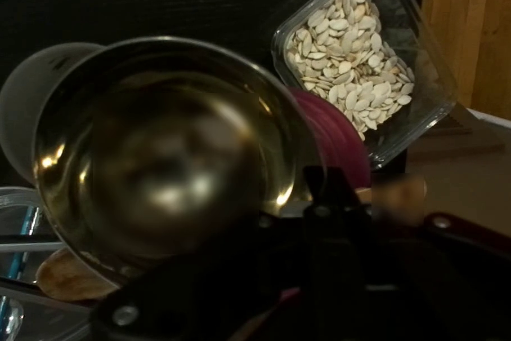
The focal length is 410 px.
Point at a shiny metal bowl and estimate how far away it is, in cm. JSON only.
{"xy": [176, 149], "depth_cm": 19.9}
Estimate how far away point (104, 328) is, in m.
0.080
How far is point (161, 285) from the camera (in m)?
0.094
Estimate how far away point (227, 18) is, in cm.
41.8
